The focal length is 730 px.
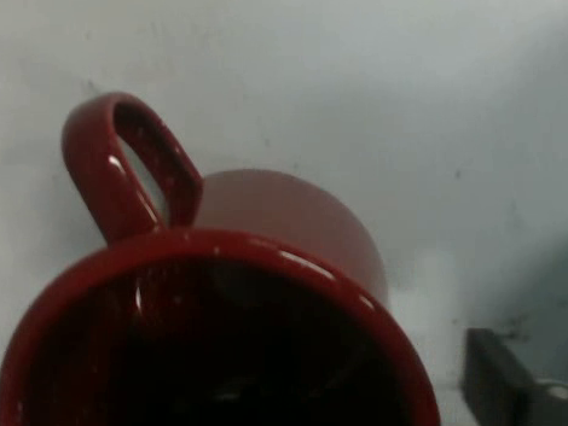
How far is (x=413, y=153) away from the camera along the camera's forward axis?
0.229 metres

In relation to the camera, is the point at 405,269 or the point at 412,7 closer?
the point at 412,7

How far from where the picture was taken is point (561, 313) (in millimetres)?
240

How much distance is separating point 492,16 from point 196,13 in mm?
87

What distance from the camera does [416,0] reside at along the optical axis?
0.216m

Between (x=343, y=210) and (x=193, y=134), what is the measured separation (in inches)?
2.10

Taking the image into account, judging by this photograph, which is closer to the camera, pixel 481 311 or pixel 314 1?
pixel 314 1

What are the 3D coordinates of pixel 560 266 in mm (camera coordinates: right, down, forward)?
(87, 17, 235)

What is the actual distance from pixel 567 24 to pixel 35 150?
0.166 metres

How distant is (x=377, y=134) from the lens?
22.8 cm

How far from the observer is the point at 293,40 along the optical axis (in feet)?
0.727

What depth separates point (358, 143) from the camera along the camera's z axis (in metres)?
0.229

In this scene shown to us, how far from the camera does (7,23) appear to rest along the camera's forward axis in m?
0.225

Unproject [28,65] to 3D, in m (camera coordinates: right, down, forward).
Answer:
(-0.080, -0.046, 0.228)

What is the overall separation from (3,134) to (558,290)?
0.607 ft

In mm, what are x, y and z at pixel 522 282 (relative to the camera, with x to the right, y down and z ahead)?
(76, 23, 238)

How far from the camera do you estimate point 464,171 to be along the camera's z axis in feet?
0.751

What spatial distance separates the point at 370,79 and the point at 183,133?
0.199ft

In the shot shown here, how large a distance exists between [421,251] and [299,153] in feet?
0.166

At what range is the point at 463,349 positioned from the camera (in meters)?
0.246
